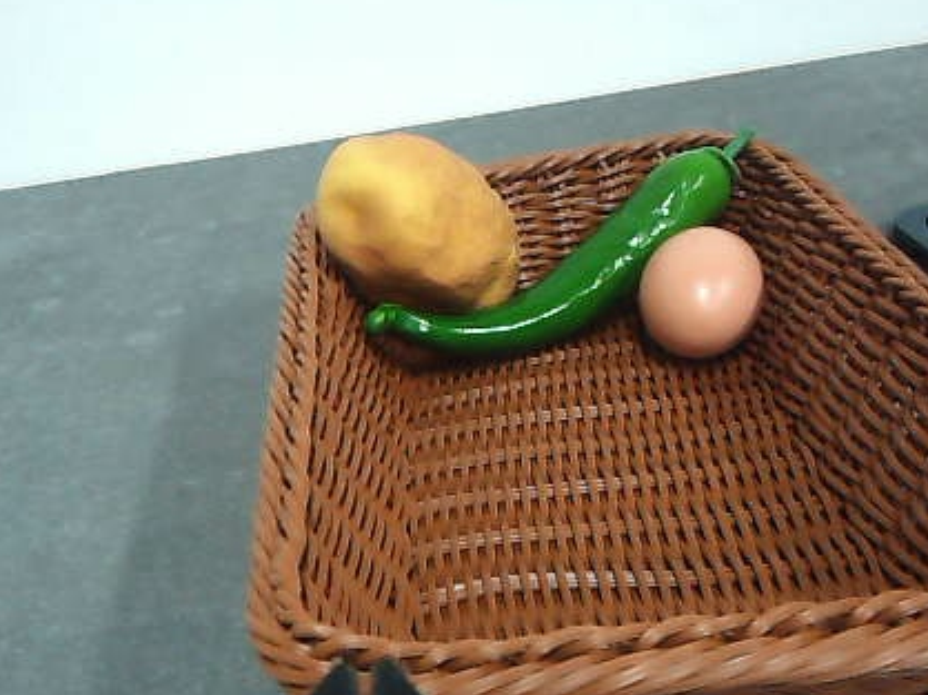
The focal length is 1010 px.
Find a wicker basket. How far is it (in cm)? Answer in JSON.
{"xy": [882, 631], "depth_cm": 19.2}
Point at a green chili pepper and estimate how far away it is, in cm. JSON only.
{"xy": [582, 278], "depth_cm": 38.7}
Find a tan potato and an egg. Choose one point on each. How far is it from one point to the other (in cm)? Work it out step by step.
Tan potato: at (416, 223), depth ≈ 35.5 cm
Egg: at (702, 289), depth ≈ 35.1 cm
Offset across the image ≈ 10.2 cm
Depth offset = 35.5 − 35.1 = 0.4 cm
Distance = √(offset across the image² + depth offset²) = √(10.2² + 0.4²) = 10.2 cm
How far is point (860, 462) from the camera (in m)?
0.295
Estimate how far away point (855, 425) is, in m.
0.300
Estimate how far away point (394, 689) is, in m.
0.113
